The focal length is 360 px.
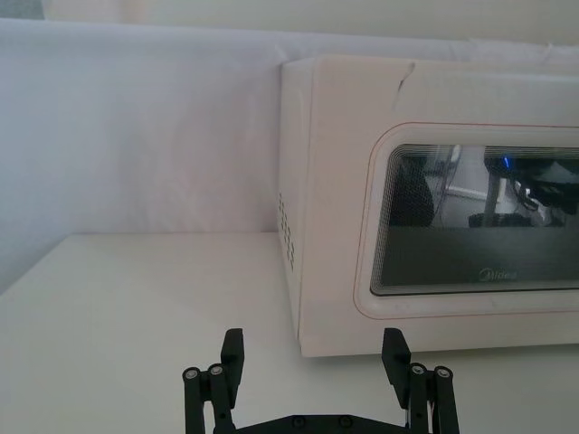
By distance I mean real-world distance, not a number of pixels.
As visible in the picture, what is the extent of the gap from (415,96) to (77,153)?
474mm

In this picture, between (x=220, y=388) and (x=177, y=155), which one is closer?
(x=220, y=388)

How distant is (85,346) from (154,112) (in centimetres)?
31.3

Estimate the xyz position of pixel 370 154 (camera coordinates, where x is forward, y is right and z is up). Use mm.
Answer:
(244, 53, 43)

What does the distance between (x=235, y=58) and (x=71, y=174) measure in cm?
28.9

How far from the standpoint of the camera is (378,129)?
23.8 centimetres

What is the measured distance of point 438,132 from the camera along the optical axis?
241 millimetres

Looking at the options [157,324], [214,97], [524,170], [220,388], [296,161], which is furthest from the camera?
[214,97]

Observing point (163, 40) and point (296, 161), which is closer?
point (296, 161)

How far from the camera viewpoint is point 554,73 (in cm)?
23.9

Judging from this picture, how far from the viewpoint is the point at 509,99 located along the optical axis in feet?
0.78

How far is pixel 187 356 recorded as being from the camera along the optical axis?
1.110 ft

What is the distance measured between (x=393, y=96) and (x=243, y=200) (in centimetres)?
36.3

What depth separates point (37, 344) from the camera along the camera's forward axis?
1.107 feet

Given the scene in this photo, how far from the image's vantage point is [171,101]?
495mm

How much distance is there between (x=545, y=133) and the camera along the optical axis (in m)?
0.25

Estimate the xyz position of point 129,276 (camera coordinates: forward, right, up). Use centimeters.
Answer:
(44.9, -20.4, -7.4)

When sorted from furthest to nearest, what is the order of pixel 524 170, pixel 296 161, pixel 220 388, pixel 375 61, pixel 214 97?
pixel 214 97
pixel 296 161
pixel 524 170
pixel 375 61
pixel 220 388

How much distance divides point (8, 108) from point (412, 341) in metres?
0.57

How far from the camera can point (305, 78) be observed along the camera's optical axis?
26.9 cm

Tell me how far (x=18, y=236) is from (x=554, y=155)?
0.67 m

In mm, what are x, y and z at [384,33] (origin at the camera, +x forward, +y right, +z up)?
(578, 148, 299)

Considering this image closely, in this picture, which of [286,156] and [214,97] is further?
[214,97]
